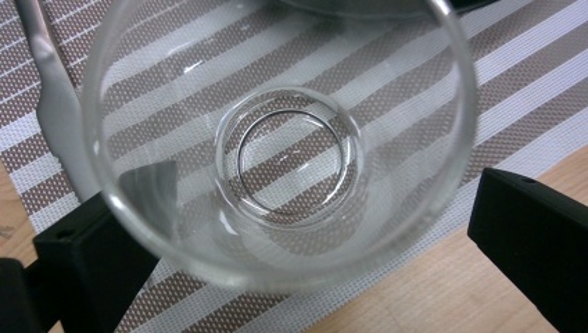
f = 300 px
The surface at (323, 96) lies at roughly 5.6 inches from the camera.
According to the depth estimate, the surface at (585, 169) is 5.3 inches from the camera.
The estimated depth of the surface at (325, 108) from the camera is 5.6 inches.
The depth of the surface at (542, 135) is 5.4 inches.
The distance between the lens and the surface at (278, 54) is 5.8 inches.
